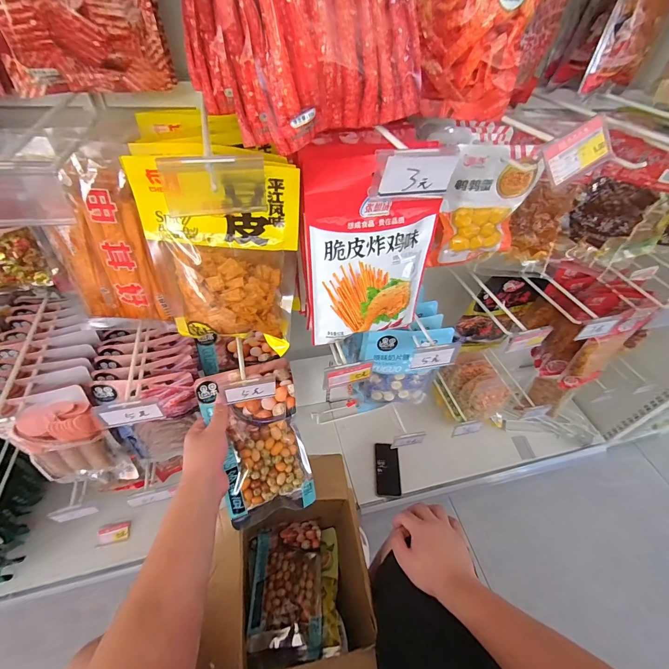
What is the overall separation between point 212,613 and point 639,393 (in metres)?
1.25

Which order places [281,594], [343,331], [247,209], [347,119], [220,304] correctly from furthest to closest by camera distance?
[281,594]
[343,331]
[220,304]
[247,209]
[347,119]

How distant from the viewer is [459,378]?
1.12m

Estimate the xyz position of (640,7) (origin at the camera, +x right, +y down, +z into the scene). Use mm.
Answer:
(414, -443, 466)

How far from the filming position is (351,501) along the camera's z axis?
2.285 ft

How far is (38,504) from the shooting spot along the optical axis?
890 mm

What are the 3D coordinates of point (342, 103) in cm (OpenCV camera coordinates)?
(0.7, -20.8, 31.1)

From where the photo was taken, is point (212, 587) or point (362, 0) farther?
point (212, 587)

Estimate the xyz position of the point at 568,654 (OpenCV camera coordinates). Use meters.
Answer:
(0.245, 0.335, 0.361)

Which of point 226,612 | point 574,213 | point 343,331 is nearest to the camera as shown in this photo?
point 343,331

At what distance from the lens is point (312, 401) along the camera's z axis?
1.20m

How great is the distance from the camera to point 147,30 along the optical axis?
0.38 metres

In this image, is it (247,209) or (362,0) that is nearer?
(362,0)

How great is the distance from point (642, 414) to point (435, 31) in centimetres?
130.6

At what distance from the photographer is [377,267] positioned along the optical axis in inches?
17.25

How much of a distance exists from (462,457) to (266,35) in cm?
121.8

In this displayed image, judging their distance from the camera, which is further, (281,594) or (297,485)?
(281,594)

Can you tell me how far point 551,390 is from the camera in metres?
1.09

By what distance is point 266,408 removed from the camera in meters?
0.55

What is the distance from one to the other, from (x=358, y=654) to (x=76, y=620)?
829 mm

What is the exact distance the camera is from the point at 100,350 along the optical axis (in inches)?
22.06

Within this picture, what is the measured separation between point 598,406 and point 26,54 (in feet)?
5.13

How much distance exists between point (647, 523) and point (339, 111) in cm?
159.6
